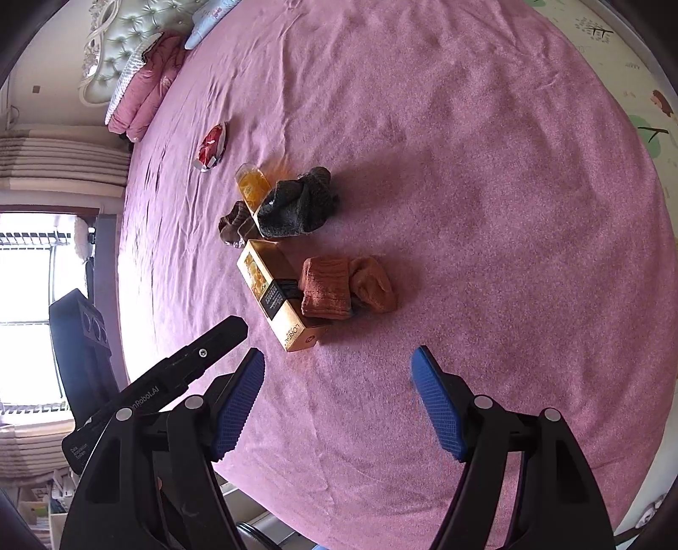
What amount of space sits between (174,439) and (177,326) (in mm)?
536

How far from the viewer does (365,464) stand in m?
0.220

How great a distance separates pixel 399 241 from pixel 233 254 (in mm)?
244

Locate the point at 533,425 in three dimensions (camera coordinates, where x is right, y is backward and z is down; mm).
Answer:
(70, -63, 51)

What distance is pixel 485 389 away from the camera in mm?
162

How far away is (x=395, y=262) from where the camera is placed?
209 mm

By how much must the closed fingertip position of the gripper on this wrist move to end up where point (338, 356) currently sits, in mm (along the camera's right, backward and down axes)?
(0, -110, 32)

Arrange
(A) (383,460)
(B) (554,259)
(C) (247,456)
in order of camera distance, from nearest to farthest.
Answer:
1. (B) (554,259)
2. (A) (383,460)
3. (C) (247,456)

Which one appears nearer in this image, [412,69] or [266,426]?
[412,69]

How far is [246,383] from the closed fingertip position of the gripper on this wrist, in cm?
5.0

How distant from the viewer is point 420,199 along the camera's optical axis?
194 mm

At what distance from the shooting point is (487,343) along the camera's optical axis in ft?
0.534

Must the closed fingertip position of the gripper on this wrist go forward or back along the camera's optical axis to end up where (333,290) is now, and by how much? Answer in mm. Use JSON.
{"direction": "forward", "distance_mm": 77}

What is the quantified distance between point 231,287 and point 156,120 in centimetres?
130.8

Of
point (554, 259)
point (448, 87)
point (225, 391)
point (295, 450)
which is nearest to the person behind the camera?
point (225, 391)

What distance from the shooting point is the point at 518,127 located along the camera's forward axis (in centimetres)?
14.3

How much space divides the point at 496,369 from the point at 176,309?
22.93 inches

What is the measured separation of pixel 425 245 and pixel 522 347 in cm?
10.9

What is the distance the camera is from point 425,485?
179 millimetres

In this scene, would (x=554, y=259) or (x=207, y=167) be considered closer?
(x=554, y=259)

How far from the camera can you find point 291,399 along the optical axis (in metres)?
0.282

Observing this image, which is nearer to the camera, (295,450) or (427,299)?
(427,299)

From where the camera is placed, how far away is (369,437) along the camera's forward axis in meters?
0.217

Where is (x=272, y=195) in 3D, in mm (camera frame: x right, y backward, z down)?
(-61, -228, -83)

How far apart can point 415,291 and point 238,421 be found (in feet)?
0.520

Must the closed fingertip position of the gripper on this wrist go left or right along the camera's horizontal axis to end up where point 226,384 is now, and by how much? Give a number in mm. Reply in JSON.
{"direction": "left", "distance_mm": 43}

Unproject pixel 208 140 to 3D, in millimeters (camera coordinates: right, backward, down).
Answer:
(-228, -367, -255)
